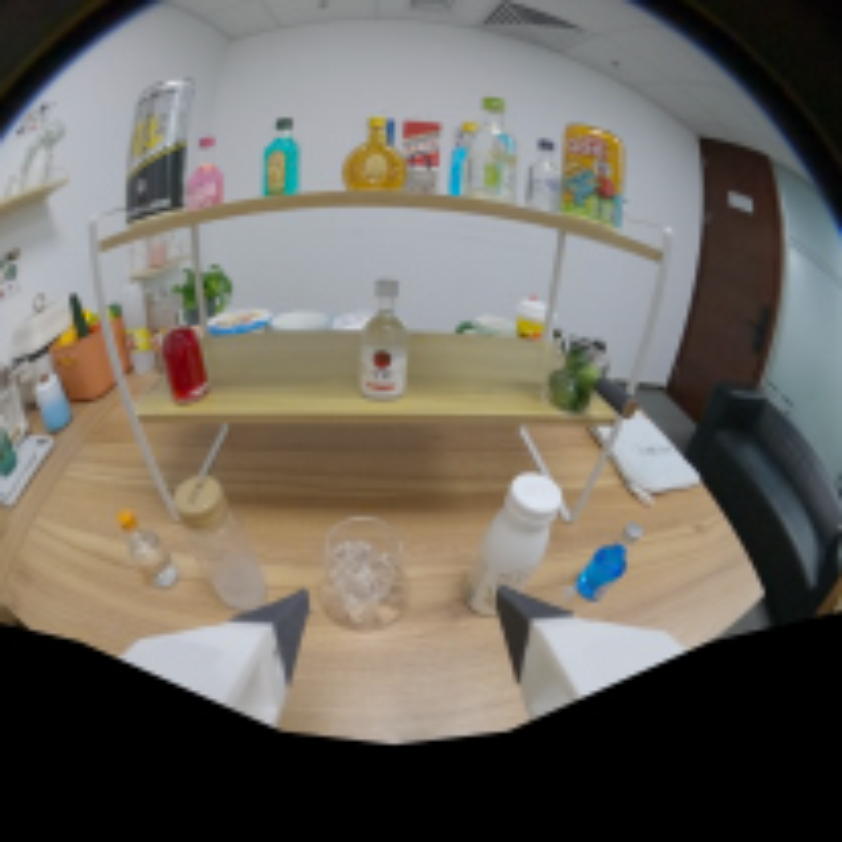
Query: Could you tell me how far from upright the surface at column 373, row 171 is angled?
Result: around 11 degrees
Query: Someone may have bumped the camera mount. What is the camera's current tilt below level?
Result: around 33 degrees
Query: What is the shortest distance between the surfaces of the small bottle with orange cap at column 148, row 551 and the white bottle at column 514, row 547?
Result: around 0.29 meters
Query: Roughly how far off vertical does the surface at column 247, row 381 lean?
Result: around 88 degrees
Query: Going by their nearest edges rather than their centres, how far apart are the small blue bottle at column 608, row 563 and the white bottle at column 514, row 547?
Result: around 0.09 meters
